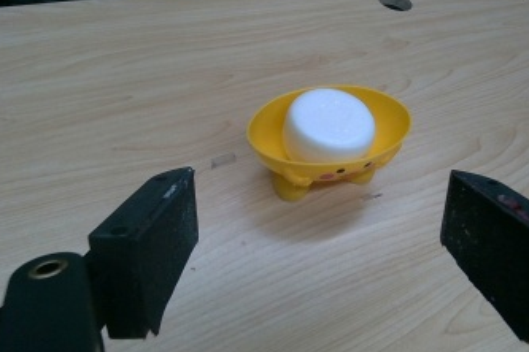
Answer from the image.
Operator: What's the distance from my viewpoint to the round white soap bar at (x=329, y=126)?
Robot: In camera coordinates, the round white soap bar at (x=329, y=126) has a depth of 237 mm.
Operator: will need to grip the round white soap bar at (x=329, y=126), how wide is it
Robot: Width-wise, the round white soap bar at (x=329, y=126) comes in at 63 mm.
